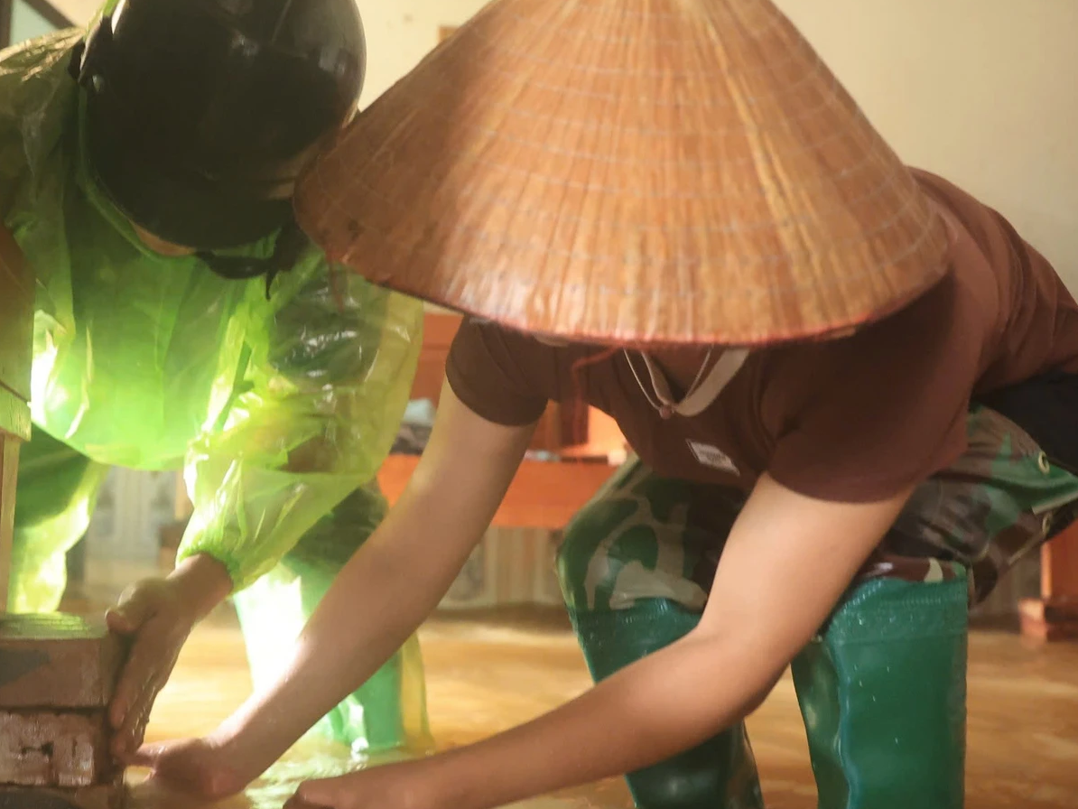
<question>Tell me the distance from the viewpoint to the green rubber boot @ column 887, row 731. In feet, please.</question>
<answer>4.4 feet</answer>
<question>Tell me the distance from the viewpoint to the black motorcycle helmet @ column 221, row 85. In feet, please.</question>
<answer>5.0 feet</answer>
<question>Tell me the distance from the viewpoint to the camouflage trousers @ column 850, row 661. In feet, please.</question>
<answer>4.4 feet</answer>
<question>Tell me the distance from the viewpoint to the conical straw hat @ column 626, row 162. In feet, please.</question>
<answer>3.6 feet</answer>
